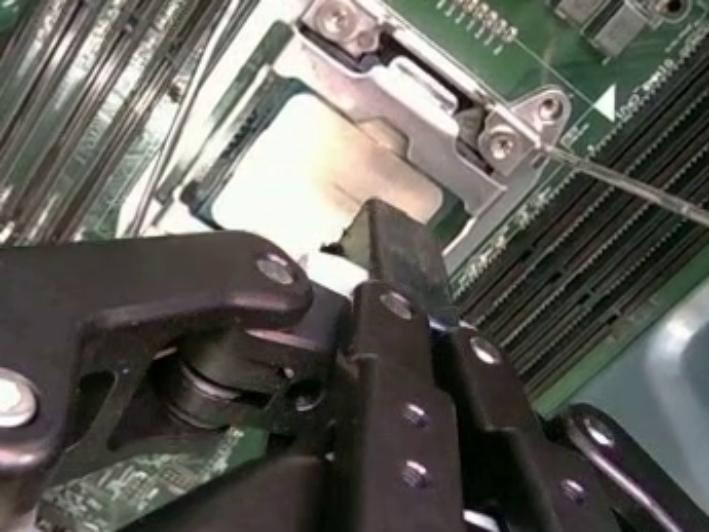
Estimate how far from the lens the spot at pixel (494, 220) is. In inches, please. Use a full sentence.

Measured from the camera, the spot at pixel (494, 220) is 7.8 inches away.

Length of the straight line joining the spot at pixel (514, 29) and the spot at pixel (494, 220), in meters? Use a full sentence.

The distance of the spot at pixel (514, 29) from the spot at pixel (494, 220) is about 0.044 meters.

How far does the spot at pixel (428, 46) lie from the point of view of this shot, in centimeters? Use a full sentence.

The distance between the lens and the spot at pixel (428, 46) is 17.6 centimeters.

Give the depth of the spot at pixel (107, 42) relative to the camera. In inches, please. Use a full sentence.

Measured from the camera, the spot at pixel (107, 42) is 6.9 inches away.

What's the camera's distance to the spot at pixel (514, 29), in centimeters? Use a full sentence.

From where the picture was taken, the spot at pixel (514, 29) is about 17.9 centimeters away.

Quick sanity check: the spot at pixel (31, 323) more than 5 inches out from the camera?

no

